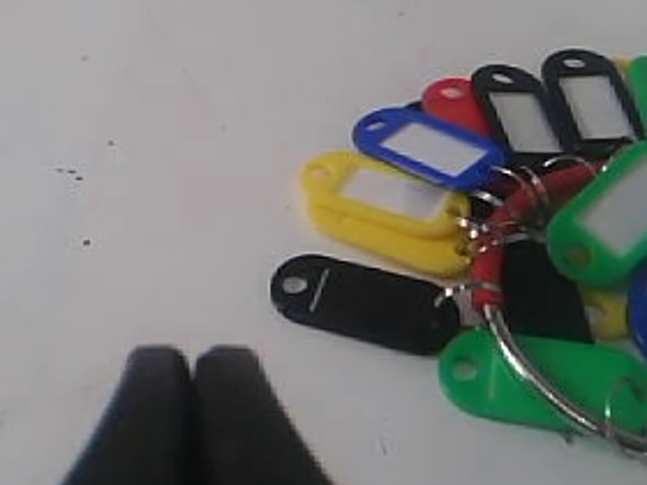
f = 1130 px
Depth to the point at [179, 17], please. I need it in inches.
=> 14.4 inches from the camera.
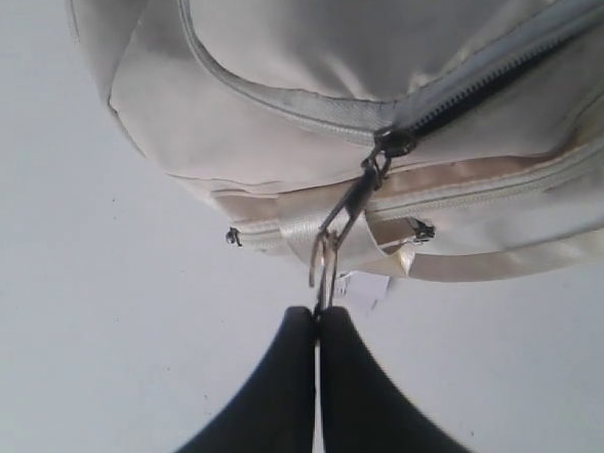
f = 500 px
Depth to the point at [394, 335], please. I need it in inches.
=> 14.2 inches from the camera.
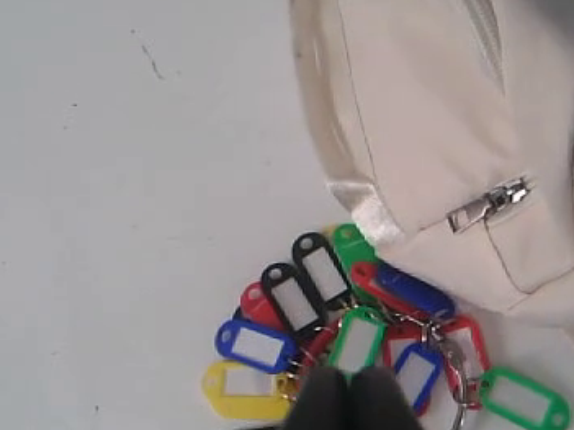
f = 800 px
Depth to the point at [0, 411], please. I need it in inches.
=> 17.7 inches from the camera.
